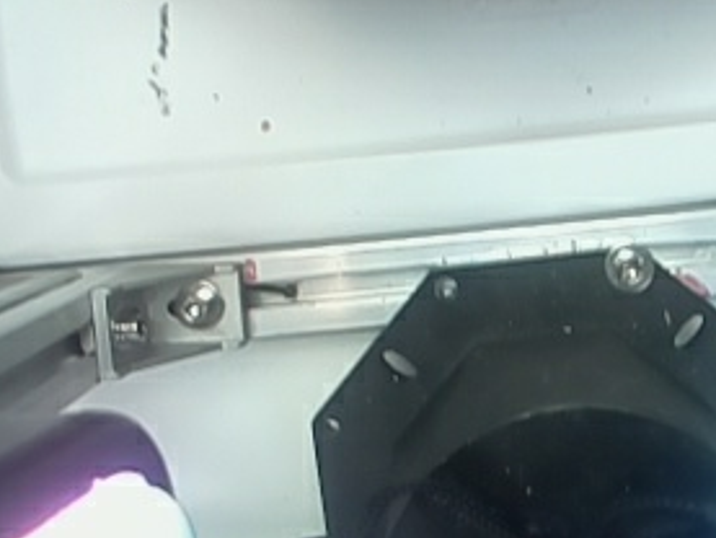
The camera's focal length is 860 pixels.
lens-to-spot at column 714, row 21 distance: 11 inches.
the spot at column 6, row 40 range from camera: 13 inches.
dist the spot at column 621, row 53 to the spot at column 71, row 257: 9 inches.
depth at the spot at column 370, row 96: 12 inches.
